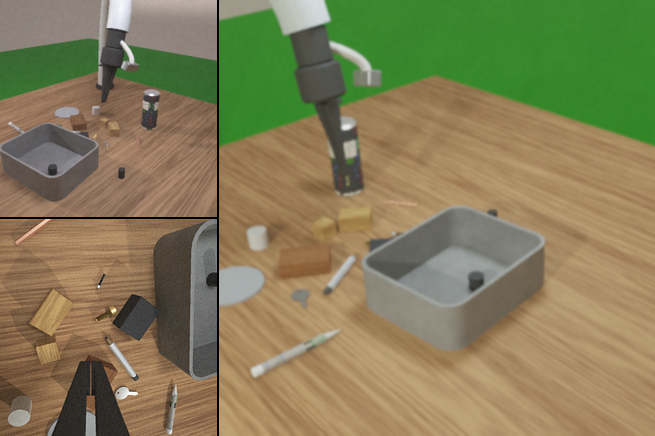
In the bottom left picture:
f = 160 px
[INFO] gripper line-up move for the driver bit @ (35,229) (cm; positive means right and down): (-6.5, -12.1)
[INFO] L/R of the cap @ (19,411) w.r.t. gripper: left
[INFO] left or right from the gripper to the cube @ (47,349): left
[INFO] wrist-cam gripper alignment to the bolt @ (107,313) (cm; positive means right and down): (+2.4, -1.4)
[INFO] fingertip move to the block @ (51,312) (cm; count right and down and forward as positive): (-4.8, -2.5, +7.5)
